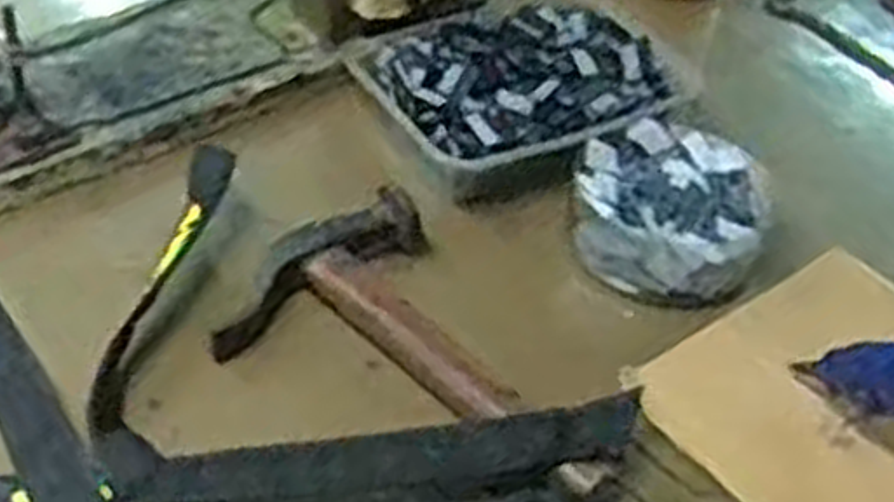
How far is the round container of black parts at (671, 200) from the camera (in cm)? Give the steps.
Endpoints: (571, 209), (771, 209)
Actual size ≈ 9.8 cm
Size in pixels = 771 - 571 = 200 px
Focal length ≈ 1330 px
Depth = focal length * actual size / size in pixels = 1330 * 9.8 / 200 = 65.2 cm
